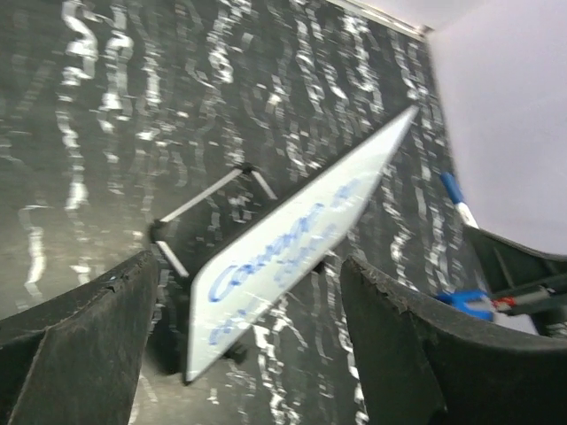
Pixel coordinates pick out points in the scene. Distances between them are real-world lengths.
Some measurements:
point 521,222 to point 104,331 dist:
81 centimeters
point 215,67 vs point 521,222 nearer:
point 215,67
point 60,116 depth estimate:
35 centimeters
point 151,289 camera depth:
13 centimeters
